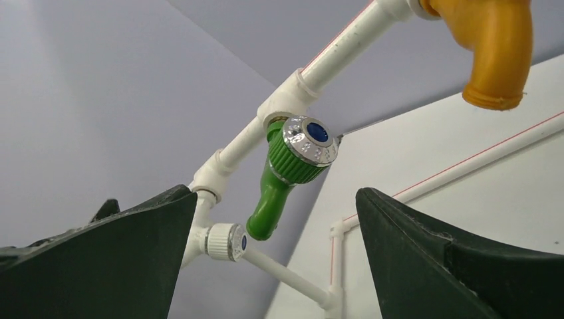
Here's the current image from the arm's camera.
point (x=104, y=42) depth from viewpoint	0.736 meters
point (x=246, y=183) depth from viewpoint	0.843 meters
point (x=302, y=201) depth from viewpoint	0.931 meters
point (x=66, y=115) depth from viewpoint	0.659 meters
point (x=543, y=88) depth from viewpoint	0.501 meters
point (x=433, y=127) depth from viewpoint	0.661 meters
